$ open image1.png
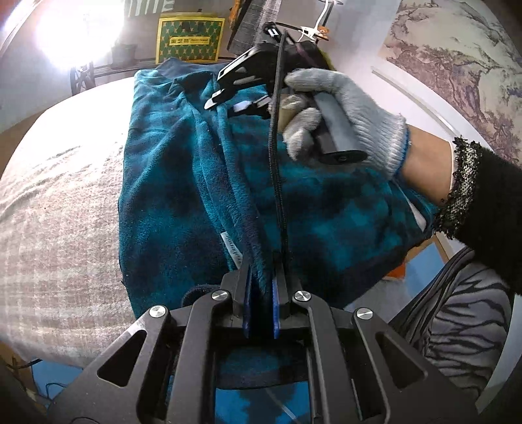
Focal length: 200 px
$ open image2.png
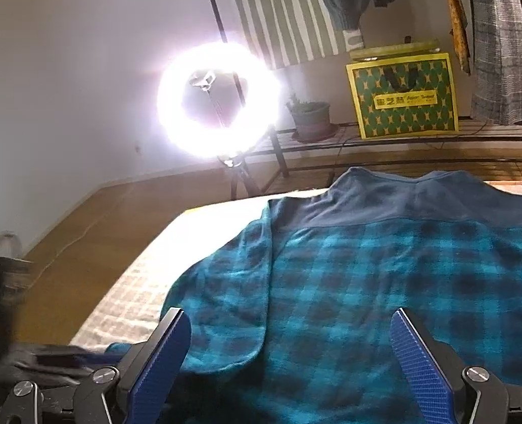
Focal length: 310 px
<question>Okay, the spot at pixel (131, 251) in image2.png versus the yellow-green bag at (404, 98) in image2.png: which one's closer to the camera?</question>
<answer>yellow-green bag at (404, 98) in image2.png</answer>
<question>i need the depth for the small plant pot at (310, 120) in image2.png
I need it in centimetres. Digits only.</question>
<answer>109.1</answer>
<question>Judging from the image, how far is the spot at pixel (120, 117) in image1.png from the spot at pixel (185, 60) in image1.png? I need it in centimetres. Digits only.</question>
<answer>77.9</answer>
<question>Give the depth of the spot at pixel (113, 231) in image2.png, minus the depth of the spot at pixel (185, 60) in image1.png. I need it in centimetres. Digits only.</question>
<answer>89.0</answer>
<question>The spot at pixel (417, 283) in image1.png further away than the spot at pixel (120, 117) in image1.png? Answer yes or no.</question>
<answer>Yes</answer>
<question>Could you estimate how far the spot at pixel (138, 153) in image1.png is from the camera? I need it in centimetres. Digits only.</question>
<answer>18.4</answer>
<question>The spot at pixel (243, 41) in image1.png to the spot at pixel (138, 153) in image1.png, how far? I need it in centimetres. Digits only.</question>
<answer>92.5</answer>
